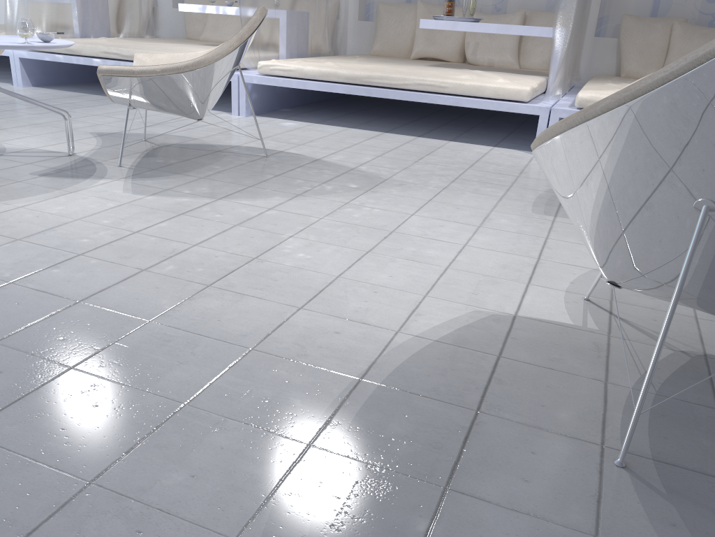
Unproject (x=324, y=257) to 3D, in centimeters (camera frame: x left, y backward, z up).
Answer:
(11, -202, 4)

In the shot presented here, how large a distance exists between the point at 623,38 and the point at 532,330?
4.47m

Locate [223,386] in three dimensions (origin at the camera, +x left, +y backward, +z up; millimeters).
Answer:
(282, -1299, -247)

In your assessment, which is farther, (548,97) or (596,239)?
(548,97)

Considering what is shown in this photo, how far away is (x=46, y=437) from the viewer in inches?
43.9

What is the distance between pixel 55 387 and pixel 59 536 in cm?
42

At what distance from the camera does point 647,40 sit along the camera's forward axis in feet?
16.8

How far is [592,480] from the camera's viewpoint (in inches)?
43.1

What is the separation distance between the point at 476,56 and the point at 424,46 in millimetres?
505

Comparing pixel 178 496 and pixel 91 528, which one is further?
pixel 178 496

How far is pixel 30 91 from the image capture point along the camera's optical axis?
509 cm

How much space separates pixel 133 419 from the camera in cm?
118

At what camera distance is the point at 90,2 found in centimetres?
592

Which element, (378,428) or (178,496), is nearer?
(178,496)

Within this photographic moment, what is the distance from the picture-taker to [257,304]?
5.48 feet

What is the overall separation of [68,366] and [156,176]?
1.67 m

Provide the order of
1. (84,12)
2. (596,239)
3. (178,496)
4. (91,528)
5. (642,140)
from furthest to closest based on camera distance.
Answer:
(84,12), (596,239), (642,140), (178,496), (91,528)

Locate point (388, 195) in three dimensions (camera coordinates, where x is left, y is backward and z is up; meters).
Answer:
(-0.14, -2.79, 0.33)

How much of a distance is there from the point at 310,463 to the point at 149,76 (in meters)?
2.19

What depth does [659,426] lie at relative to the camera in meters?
1.26

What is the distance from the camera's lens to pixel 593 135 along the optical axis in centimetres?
115

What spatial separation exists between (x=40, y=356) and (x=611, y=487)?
1192 millimetres

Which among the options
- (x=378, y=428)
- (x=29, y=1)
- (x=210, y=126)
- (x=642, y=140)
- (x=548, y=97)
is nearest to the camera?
(x=642, y=140)
